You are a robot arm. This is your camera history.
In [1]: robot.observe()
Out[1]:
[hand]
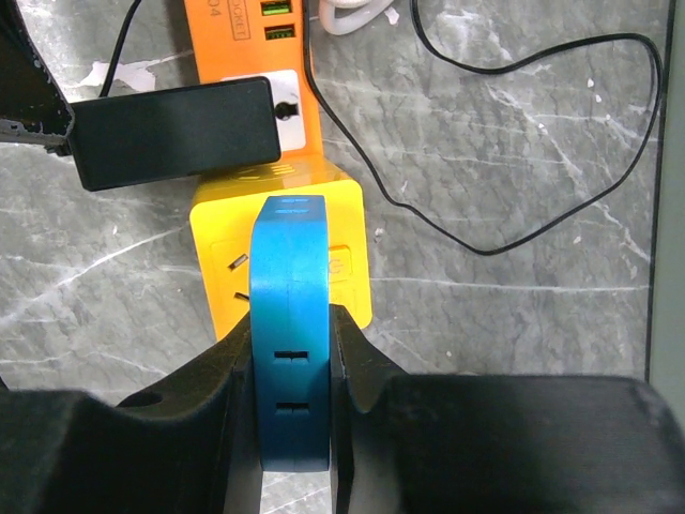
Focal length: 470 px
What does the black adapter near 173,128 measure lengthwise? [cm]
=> It's 7 cm long.
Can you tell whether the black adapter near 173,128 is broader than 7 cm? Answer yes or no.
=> no
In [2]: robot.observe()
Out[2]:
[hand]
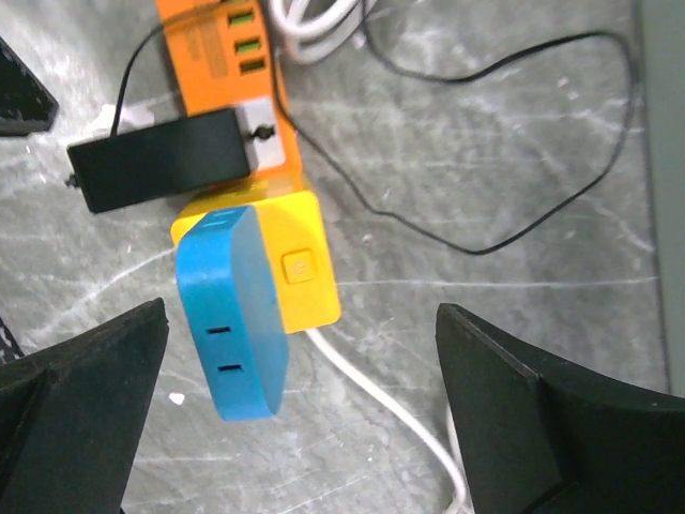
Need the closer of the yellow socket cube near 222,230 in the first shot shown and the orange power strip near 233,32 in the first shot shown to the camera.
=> I'd say the yellow socket cube.
